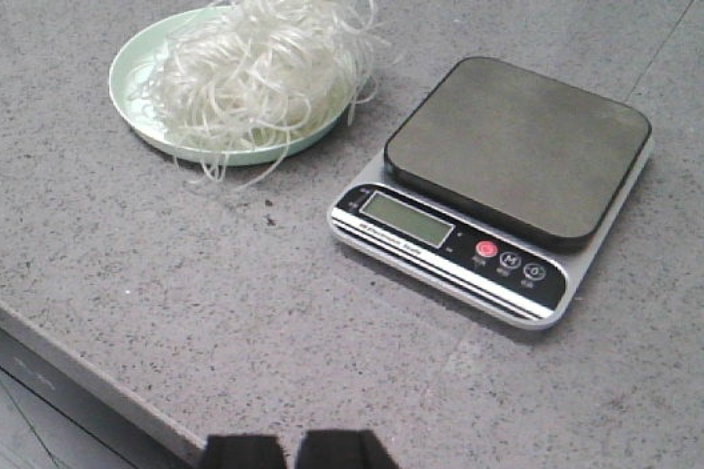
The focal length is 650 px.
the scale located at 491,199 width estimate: 0.141 metres.
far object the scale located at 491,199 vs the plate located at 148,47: The plate.
